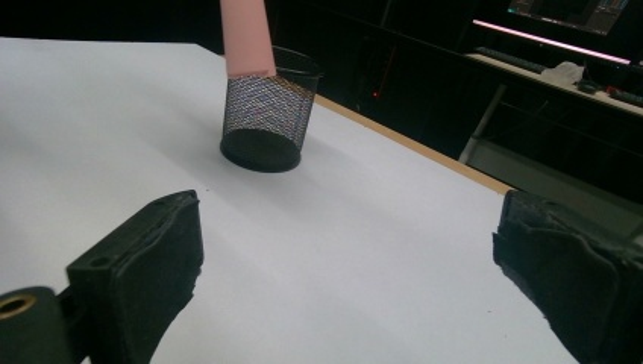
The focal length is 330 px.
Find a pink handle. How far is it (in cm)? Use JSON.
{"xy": [244, 18], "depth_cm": 18.2}
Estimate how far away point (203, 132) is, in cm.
34.9
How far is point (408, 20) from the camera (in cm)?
152.3
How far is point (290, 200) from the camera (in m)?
0.284
